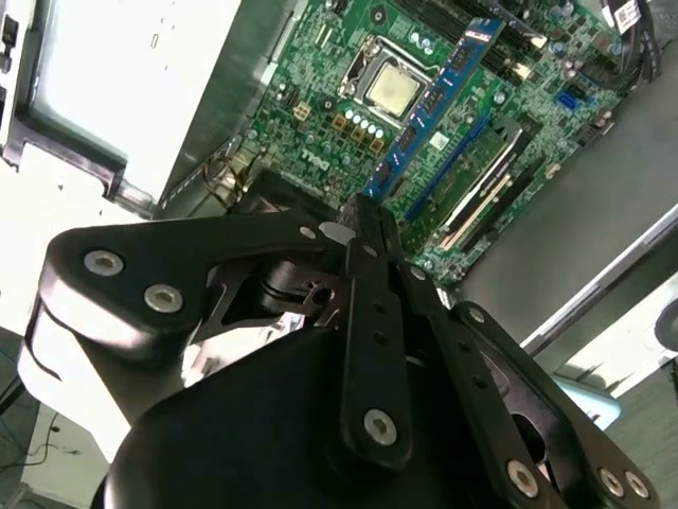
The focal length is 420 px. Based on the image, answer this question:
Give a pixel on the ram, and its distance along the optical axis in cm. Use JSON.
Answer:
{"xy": [434, 106], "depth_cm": 17.6}

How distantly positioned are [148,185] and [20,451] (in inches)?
94.40

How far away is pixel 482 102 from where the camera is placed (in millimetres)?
336

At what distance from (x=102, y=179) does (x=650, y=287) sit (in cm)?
30.5

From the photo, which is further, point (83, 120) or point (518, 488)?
point (83, 120)

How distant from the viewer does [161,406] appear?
2.42 inches

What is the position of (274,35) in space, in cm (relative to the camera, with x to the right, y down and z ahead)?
(-4.6, -15.8, 30.7)

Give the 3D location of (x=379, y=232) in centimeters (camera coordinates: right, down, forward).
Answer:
(1.5, -0.7, 15.0)

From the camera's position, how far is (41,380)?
0.085 m

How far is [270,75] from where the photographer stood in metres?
0.340

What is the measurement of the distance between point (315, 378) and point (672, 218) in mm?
226

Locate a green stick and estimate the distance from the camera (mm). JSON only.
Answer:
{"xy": [482, 159], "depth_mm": 299}

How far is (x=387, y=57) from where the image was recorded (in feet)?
1.053

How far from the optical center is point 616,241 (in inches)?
10.03

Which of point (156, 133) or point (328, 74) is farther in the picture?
point (328, 74)

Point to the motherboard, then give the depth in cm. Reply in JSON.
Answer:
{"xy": [350, 64], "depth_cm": 32.8}

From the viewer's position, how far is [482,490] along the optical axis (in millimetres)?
66

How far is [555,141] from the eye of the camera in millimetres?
345

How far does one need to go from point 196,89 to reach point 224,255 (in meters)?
0.151

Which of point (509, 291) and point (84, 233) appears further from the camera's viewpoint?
point (509, 291)
